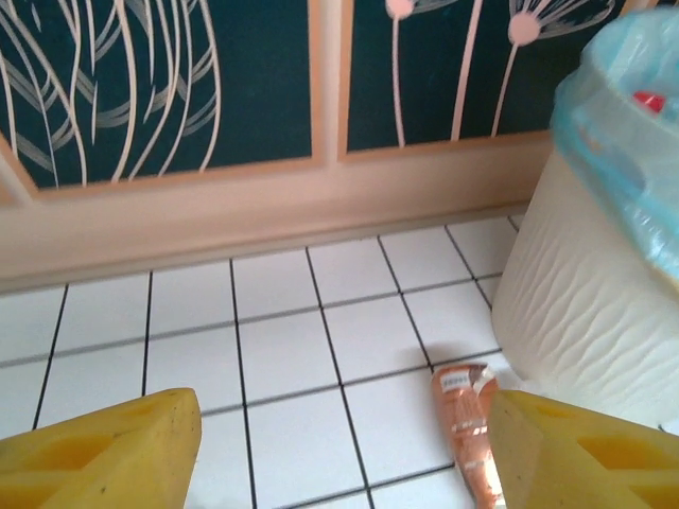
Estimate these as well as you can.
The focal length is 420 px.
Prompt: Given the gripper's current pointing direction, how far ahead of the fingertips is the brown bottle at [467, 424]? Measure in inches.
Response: 7 in

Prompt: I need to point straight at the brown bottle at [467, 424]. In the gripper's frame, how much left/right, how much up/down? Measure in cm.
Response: right 11 cm, down 22 cm

